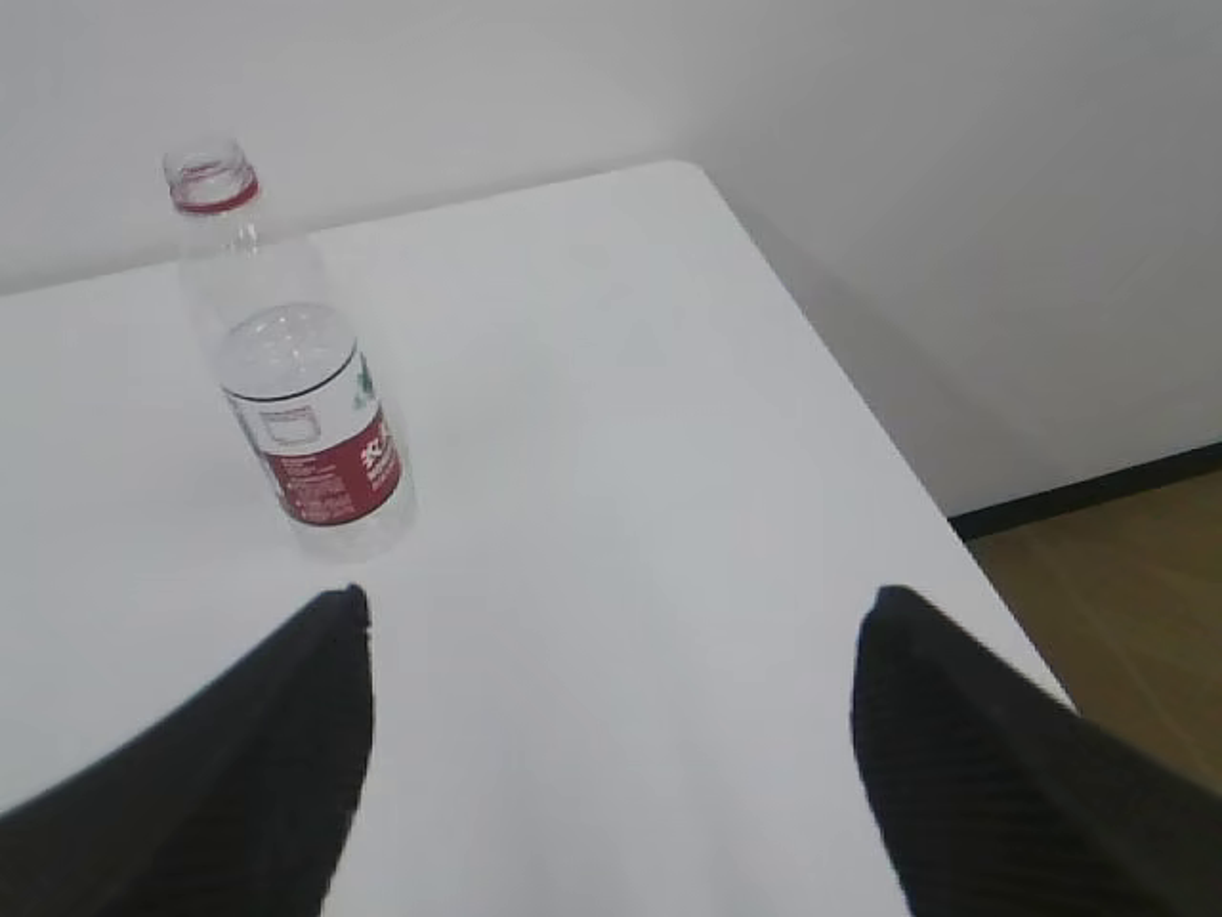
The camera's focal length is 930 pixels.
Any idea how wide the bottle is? Around 0.058 meters
